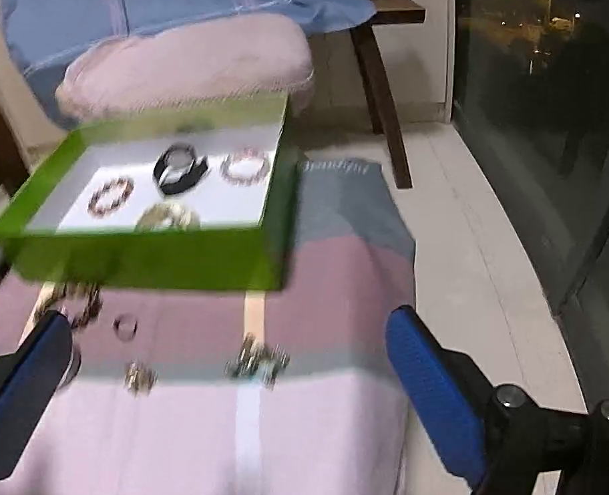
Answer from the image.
**Question:** How far away from the viewer does the surface at (210, 403) sit? Round it.
**Answer:** Seen from the camera, the surface at (210, 403) lies at a depth of 10 inches.

**Question:** What's the distance to the surface at (455, 428) from the camera position? Round it.
**Answer:** In camera coordinates, the surface at (455, 428) has a depth of 3 inches.

**Question:** Tell me: the surface at (449, 164) or the surface at (364, 168), which is nearer the camera?
**Answer:** In the comparison between the surface at (449, 164) and the surface at (364, 168), the closer to the camera is the surface at (364, 168).

